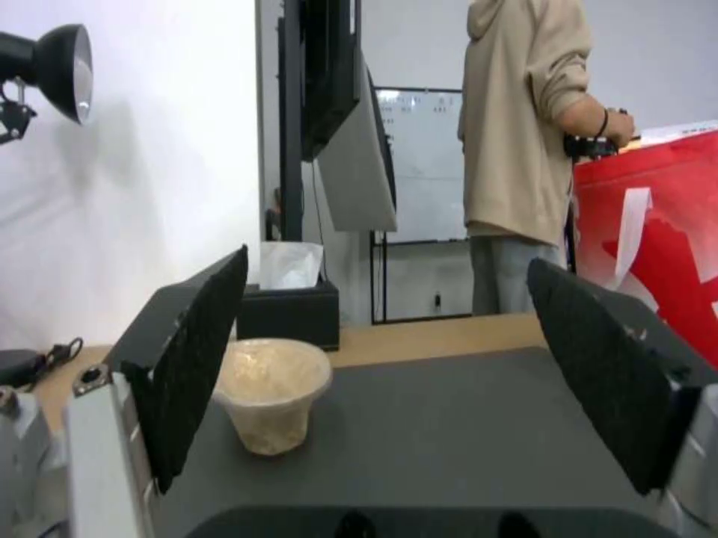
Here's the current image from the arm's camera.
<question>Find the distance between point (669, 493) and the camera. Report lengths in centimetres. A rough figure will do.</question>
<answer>It's roughly 8 centimetres from the lens.</answer>
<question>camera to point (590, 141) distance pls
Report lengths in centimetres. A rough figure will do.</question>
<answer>Depth: 111 centimetres.</answer>
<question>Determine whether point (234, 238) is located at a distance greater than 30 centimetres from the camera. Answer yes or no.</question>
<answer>Yes.</answer>
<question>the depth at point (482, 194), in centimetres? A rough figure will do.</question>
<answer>It's 127 centimetres away.</answer>
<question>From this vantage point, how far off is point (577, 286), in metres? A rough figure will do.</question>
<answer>Close to 0.10 metres.</answer>
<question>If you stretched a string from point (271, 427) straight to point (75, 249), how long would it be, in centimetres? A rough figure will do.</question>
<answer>About 68 centimetres, straight-line.</answer>
